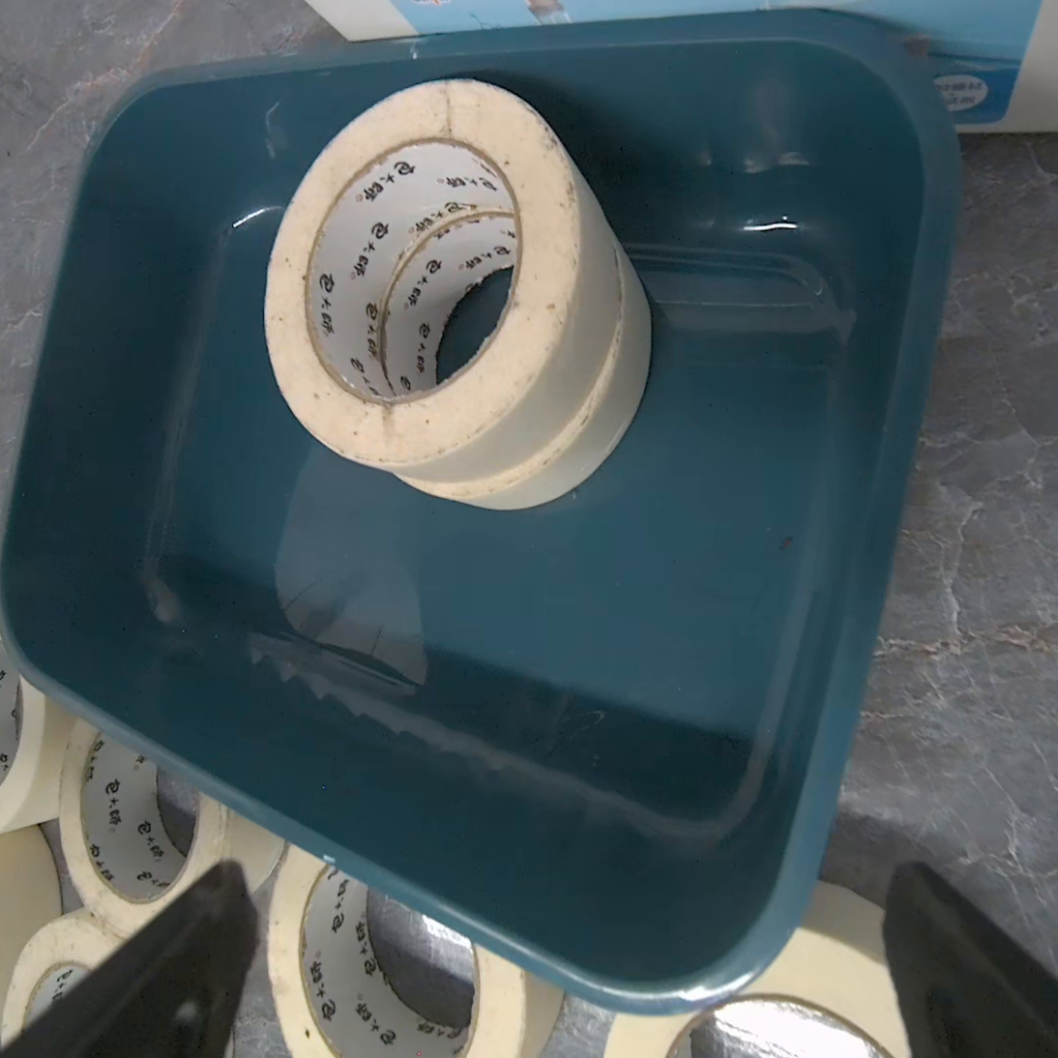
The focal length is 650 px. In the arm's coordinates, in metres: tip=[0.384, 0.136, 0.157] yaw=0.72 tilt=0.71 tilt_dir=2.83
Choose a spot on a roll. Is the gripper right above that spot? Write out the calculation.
Roll: pixel (446, 193)
Where the gripper would land: (729, 744)
Error right in the image ~ -0.079 m
Error up in the image ~ 0.171 m
Image right, in the arm's axes = (cos(yaw), sin(yaw)) = (cos(0.72), sin(0.72)) = (0.752, 0.659)
Image up, in the arm's axes = (-sin(yaw), cos(yaw)) = (-0.659, 0.752)
Move = error right * image right + error up * image up = -0.079 * (0.752, 0.659) + 0.171 * (-0.659, 0.752) = (-0.172, 0.077) m
New position = tip + move = (0.384, 0.136) + (-0.172, 0.077) = (0.212, 0.213) m
Distance to move = sqrt((-0.172)**2 + 0.077**2) = 0.188 m
Lined up (within 0.02 m)? 0.188 >= 0.02, so no
